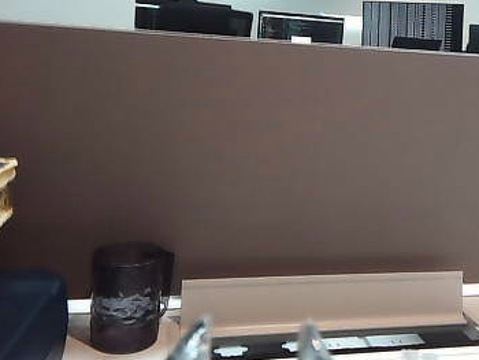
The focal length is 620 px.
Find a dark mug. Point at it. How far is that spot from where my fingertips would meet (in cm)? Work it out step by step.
Where the fingertips would meet: at (253, 349), depth ≈ 9.5 cm
Dark mug: at (130, 270), depth ≈ 66.8 cm
Forward = object depth - fingertip depth = 66.8 - 9.5 = 57.3 cm
Right of the fingertips ≈ -18.7 cm
Down from the fingertips ≈ 14.4 cm
Total distance = √(forward² + right² + down²) = √(57.3² + (-18.7)² + 14.4²) = 62.0 cm
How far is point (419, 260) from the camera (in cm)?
85.2
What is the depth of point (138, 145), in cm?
72.9
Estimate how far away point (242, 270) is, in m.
0.79
